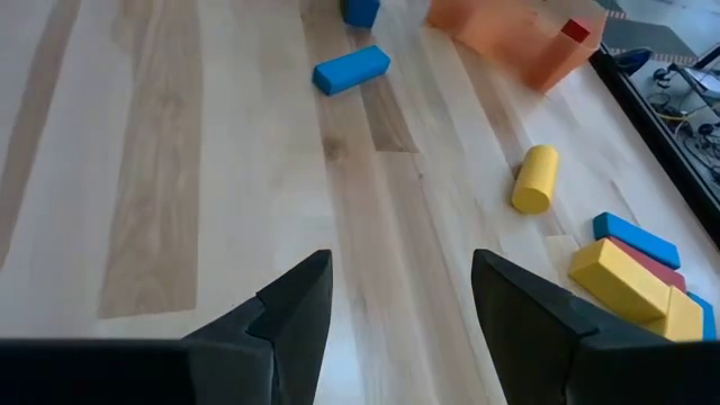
Query: camera image wise should i go up or down to be aiming at the red block located at [671, 277]
Result: down
Query: What would it take, sideways and vertically, for the arm to point at the grainy-faced yellow block located at [626, 287] in metres? Round it. Count right and up as positive.
Result: [0.18, -0.10]
Query: how should the end effector move to reach the blue block located at [343, 72], relative to itself
Give it in metres. Round it. Count right and up and forward as positive.
Result: [-0.03, 0.05, 0.24]
Query: If we only count the gripper's forward direction, how far is the grainy-faced yellow block located at [626, 287] from the fingertips in metres? Round it.
Result: 0.13
Query: Tell me whether the red block located at [671, 277] is left or right of the end effector.
Result: right
